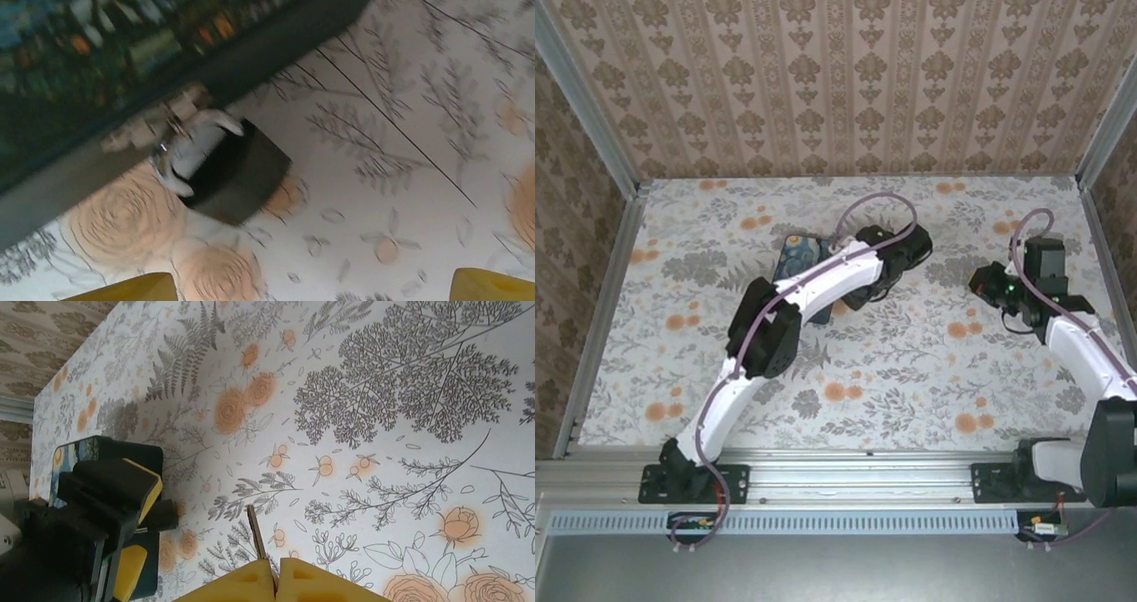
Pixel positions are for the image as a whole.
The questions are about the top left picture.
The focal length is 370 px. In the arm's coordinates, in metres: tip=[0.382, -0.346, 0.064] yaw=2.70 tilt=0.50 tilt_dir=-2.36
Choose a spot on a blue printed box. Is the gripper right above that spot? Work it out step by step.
Blue printed box: pixel (114, 9)
Going straight down, the gripper lands at: (289, 244)
Error right in the image ≈ -0.039 m
Error up in the image ≈ 0.059 m
Image right, in the arm's axes = (cos(yaw), sin(yaw)) = (cos(2.70), sin(2.70)) = (-0.904, 0.427)
Image up, in the arm's axes = (-sin(yaw), cos(yaw)) = (-0.427, -0.904)
Move = error right × image right + error up × image up = -0.039 × (-0.904, 0.427) + 0.059 × (-0.427, -0.904) = (0.010, -0.070) m
New position = tip + move = (0.382, -0.346) + (0.010, -0.070) = (0.392, -0.416) m
Distance to move = √(0.010² + (-0.070)²) = 0.071 m
Lined up (within 0.02 m)? 0.071 ≥ 0.02, so no
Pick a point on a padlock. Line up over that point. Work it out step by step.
Padlock: pixel (211, 162)
Going straight down, the gripper lands at: (289, 244)
Error right in the image ≈ -0.027 m
Error up in the image ≈ 0.031 m
Image right, in the arm's axes = (cos(yaw), sin(yaw)) = (cos(2.70), sin(2.70)) = (-0.904, 0.427)
Image up, in the arm's axes = (-sin(yaw), cos(yaw)) = (-0.427, -0.904)
Move = error right × image right + error up × image up = -0.027 × (-0.904, 0.427) + 0.031 × (-0.427, -0.904) = (0.011, -0.040) m
New position = tip + move = (0.382, -0.346) + (0.011, -0.040) = (0.393, -0.386) m
Distance to move = √(0.011² + (-0.040)²) = 0.041 m
Lined up before moving (within 0.02 m)? 0.041 ≥ 0.02, so no
